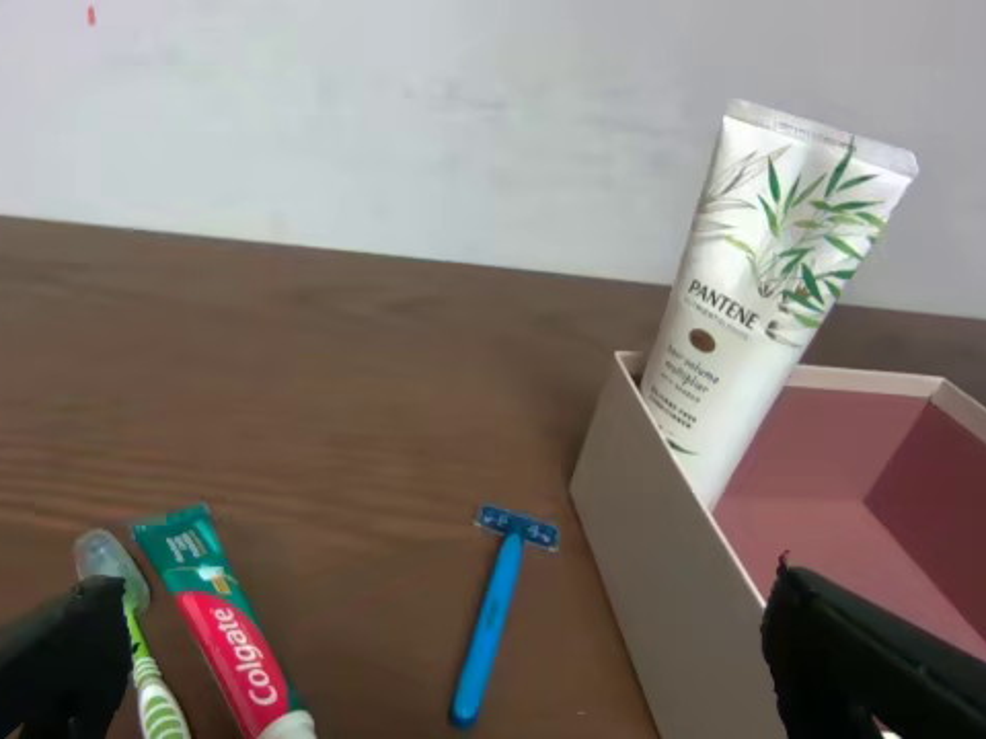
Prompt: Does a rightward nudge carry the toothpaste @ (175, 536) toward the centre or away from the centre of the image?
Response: Toward the centre

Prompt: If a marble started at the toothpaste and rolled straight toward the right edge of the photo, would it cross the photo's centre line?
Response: Yes

